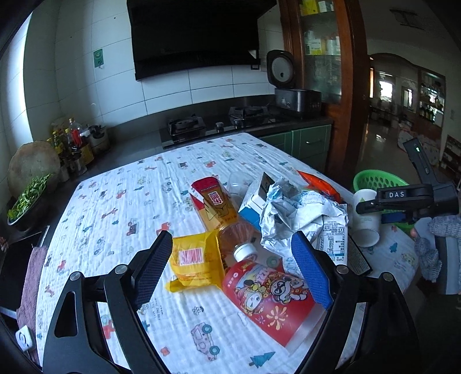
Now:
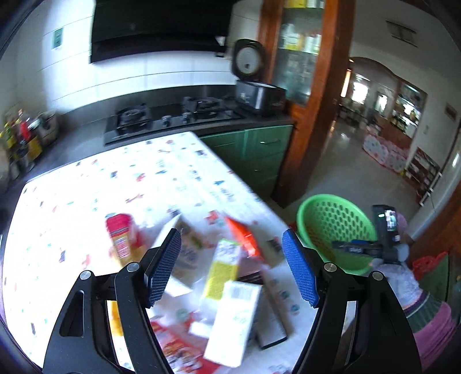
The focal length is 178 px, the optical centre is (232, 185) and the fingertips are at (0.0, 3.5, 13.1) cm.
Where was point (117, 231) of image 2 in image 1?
[208, 188]
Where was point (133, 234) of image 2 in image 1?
[224, 190]
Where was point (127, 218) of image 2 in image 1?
[216, 180]
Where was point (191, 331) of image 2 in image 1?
[286, 271]
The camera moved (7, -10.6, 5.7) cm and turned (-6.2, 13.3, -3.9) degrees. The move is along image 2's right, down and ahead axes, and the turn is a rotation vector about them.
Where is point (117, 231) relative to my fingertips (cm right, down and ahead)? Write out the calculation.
Match in image 1: (208, 188)
Lens distortion: too large to triangulate
Depth ≈ 23.5 cm
Right of the camera ≈ -18.3 cm
Down from the camera ≈ 7.3 cm
Offset = (right, down, depth) − fingertips = (-18.3, 7.3, 23.5) − (0.0, 3.5, 13.1) = (-18.3, 3.8, 10.4) cm
Would the fingertips close on that exact spot? no
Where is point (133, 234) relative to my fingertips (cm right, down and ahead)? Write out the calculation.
Match in image 1: (224, 190)
Lens distortion: too large to triangulate
Depth ≈ 24.0 cm
Right of the camera ≈ -15.4 cm
Down from the camera ≈ 7.6 cm
Offset = (right, down, depth) − fingertips = (-15.4, 7.6, 24.0) − (0.0, 3.5, 13.1) = (-15.4, 4.1, 10.9) cm
Would the fingertips close on that exact spot? no
